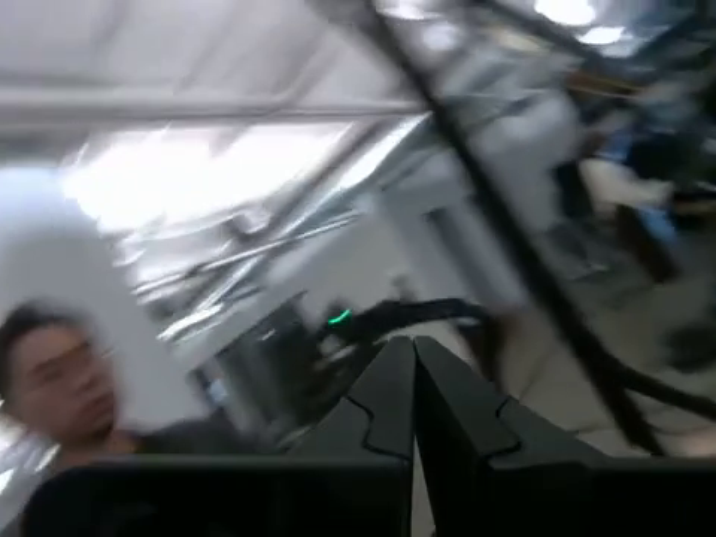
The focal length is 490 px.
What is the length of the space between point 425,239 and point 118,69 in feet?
11.252

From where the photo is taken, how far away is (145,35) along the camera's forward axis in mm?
2525

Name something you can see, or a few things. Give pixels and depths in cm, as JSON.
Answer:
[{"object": "person", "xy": [48, 388], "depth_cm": 79.0}]

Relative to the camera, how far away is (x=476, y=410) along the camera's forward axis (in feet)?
0.228

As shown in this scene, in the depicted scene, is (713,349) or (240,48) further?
(240,48)

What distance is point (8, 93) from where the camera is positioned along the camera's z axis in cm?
224.2

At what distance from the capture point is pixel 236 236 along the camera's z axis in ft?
16.279

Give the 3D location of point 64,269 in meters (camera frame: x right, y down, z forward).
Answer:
(-1.680, 0.005, 2.807)

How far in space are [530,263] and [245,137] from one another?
11.305 ft

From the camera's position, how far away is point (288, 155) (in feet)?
14.427

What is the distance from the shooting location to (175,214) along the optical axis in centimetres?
406.2

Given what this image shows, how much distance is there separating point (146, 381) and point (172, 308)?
1.996 meters

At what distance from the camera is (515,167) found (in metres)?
4.802

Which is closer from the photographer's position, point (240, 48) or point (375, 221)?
point (240, 48)

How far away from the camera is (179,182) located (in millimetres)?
3820

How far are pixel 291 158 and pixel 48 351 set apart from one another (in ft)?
12.620

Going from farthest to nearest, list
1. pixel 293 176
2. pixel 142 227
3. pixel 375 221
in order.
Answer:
pixel 375 221 → pixel 293 176 → pixel 142 227

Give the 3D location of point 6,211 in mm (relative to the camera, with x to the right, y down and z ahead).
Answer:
(-1948, -319, 2722)
